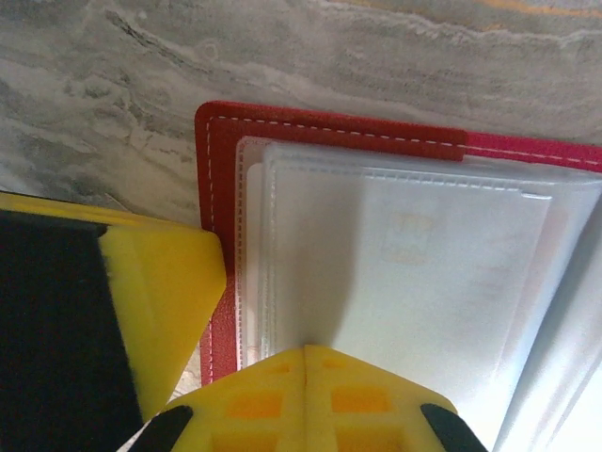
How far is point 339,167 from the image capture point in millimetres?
79

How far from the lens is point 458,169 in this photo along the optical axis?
7.6 centimetres

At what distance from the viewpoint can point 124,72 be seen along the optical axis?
0.283ft

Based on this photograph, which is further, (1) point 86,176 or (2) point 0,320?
(1) point 86,176

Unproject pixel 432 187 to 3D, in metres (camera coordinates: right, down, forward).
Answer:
(0.028, -0.008, 0.078)

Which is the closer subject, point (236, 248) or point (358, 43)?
point (358, 43)

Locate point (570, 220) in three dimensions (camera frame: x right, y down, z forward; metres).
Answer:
(0.056, -0.001, 0.076)

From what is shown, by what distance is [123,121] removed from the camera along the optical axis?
3.58 inches

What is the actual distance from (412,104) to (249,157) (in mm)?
37

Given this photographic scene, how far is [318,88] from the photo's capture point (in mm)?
78

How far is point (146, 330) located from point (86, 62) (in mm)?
67

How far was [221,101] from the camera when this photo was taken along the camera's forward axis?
3.29 inches

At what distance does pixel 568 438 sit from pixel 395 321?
5.9 cm

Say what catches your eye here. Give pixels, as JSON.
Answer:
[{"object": "clear plastic pockets", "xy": [404, 254]}]

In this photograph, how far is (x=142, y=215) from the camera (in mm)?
101

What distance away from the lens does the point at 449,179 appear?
3.03 inches

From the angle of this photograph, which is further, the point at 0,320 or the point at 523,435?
the point at 523,435
